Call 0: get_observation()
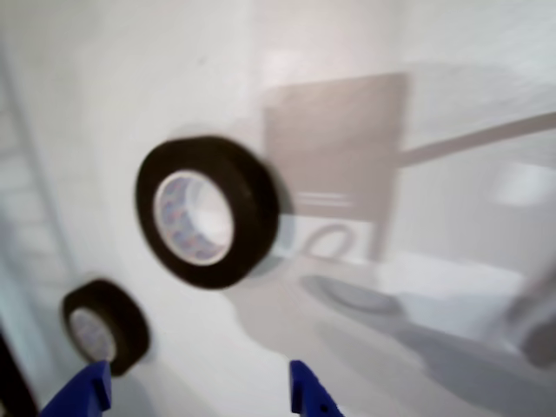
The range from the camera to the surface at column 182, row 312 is 18.8 cm.
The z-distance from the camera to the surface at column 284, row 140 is 11.2 cm.
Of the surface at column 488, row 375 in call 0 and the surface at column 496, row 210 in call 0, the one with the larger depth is the surface at column 488, row 375 in call 0.
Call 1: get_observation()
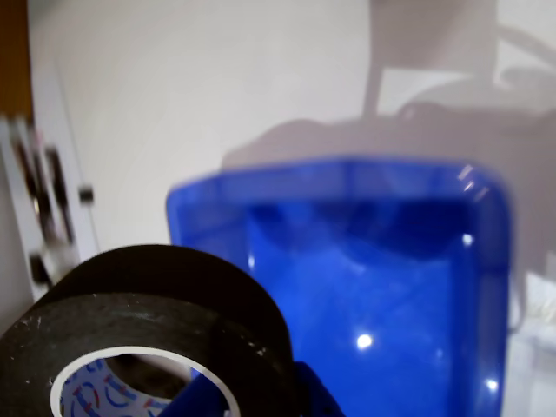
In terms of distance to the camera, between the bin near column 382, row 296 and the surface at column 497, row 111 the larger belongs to the bin near column 382, row 296.
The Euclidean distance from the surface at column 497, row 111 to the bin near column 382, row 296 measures 9.9 cm.
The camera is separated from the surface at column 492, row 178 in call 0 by 8.6 cm.
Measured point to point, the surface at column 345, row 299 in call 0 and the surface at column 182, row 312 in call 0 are 10.9 cm apart.
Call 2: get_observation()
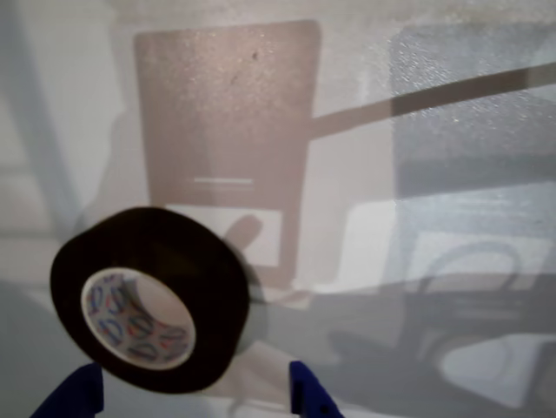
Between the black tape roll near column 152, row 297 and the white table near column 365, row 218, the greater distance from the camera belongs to the black tape roll.
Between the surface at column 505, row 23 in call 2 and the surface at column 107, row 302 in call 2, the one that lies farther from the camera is the surface at column 107, row 302 in call 2.
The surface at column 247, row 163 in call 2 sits 8.7 cm from the camera.
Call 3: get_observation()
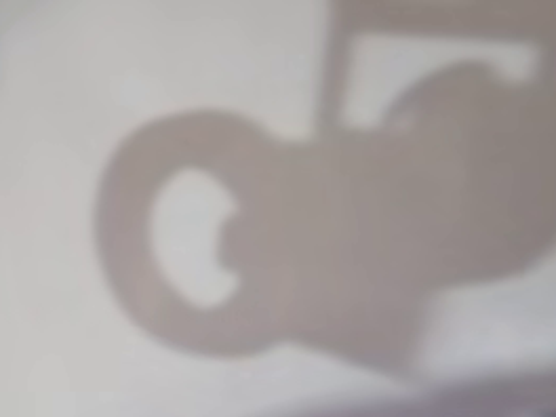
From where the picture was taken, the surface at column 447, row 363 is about 18.4 cm away.
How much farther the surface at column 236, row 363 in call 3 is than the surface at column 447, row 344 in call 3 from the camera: 3.0 cm.
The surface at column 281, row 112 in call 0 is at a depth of 10.8 cm.
